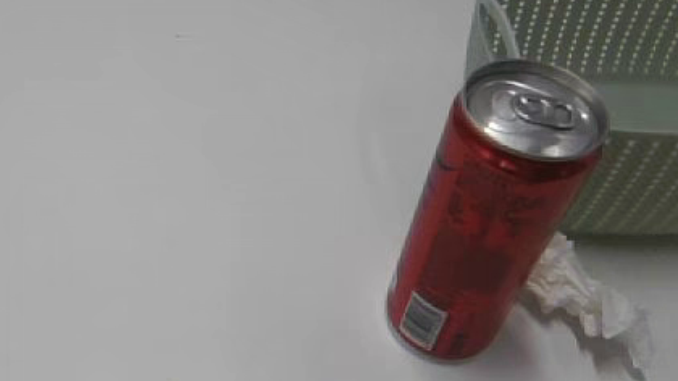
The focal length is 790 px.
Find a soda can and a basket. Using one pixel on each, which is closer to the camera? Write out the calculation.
Soda can: at (491, 231), depth: about 30.1 cm
Basket: at (619, 84), depth: about 49.2 cm
Comparison: 30.1 < 49.2
Closer to the camera: soda can
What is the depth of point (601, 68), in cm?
48.9
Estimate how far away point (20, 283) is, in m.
0.397
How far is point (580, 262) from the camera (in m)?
0.399
